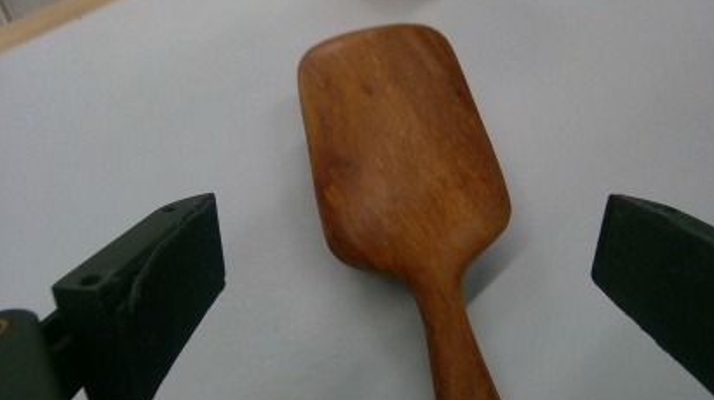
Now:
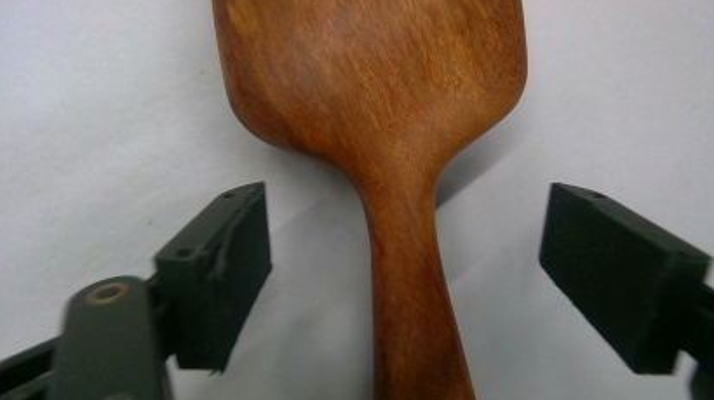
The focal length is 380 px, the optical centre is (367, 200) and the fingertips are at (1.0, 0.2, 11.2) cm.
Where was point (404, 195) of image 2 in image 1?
[441, 291]
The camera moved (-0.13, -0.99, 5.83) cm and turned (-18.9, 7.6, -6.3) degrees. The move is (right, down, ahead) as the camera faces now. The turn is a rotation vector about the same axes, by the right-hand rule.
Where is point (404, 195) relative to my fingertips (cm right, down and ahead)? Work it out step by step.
In image 1: (441, 291)
Lens distortion: small, but there's too little parallax to triangulate reliably
Depth ≈ 9.4 cm
Right of the camera = (x - centre x) * depth / focal length = (404 - 367) * 9.4 / 380 = 0.9 cm
Down from the camera = (y - centre y) * depth / focal length = (195 - 200) * 9.4 / 380 = -0.1 cm
Offset = (right, down, depth) - fingertips = (0.9, -0.1, 9.4) - (1.0, 0.2, 11.2) = (-0.1, -0.3, -1.8) cm
Would the fingertips close on that exact spot? yes
